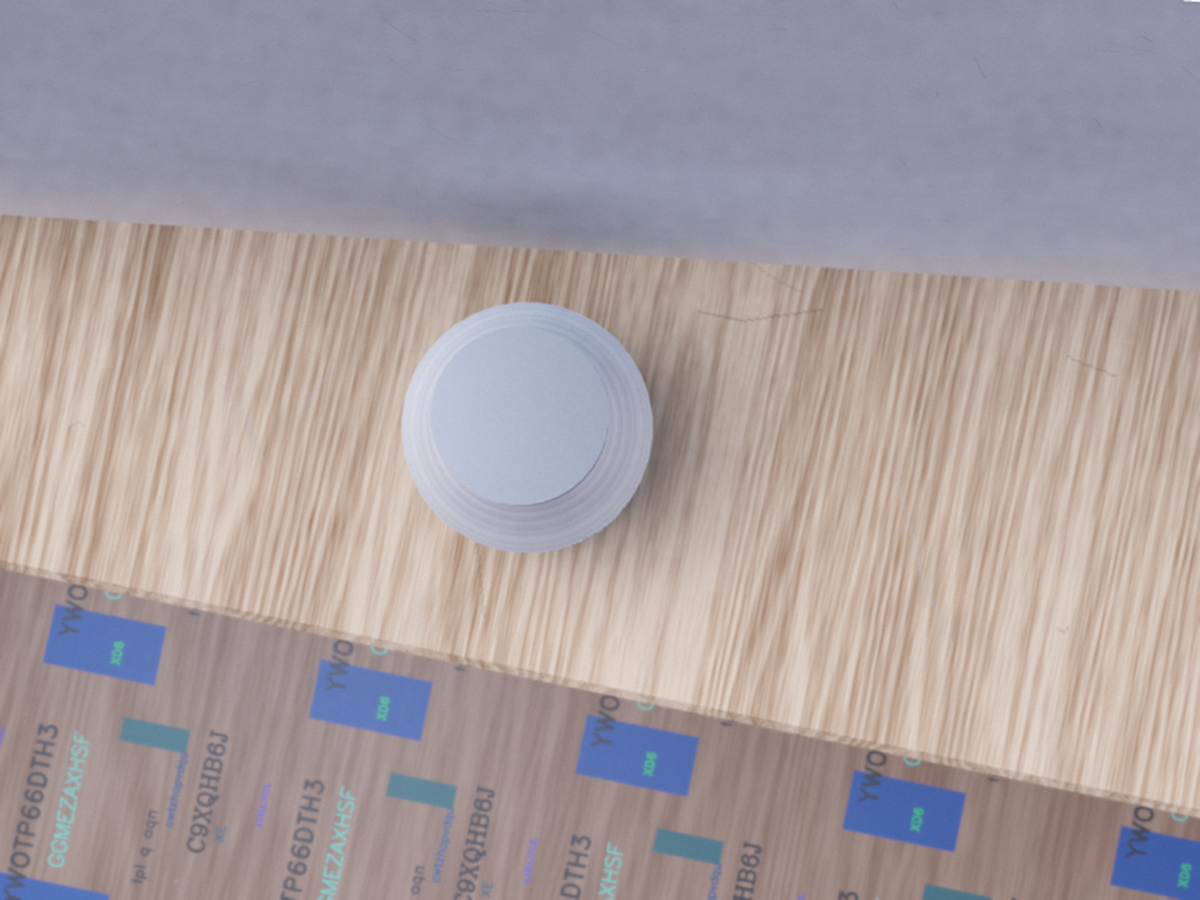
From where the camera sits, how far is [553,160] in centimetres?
39.3

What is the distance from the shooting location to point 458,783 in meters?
1.45

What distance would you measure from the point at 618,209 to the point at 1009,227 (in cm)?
7.5

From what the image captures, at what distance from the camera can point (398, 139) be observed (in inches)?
15.03

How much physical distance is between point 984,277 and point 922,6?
255mm

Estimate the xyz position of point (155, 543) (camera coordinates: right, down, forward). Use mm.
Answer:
(-100, 21, 514)

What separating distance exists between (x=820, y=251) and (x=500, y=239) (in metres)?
0.07

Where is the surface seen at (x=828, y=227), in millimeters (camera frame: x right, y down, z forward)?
(45, -44, 453)

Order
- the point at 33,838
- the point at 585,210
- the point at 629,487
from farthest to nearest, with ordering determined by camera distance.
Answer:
1. the point at 33,838
2. the point at 585,210
3. the point at 629,487

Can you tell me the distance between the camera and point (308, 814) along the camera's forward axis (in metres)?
1.45

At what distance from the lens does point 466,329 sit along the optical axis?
420 millimetres

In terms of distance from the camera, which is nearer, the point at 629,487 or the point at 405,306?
the point at 629,487

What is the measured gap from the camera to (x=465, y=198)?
1.460 ft

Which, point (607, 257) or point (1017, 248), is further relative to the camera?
point (607, 257)

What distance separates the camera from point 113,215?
1.661ft

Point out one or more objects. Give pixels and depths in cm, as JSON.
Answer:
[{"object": "bottle", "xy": [527, 427], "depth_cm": 38.6}]

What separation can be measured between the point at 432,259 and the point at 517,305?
0.10 metres

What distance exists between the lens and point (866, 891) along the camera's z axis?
1.45 meters
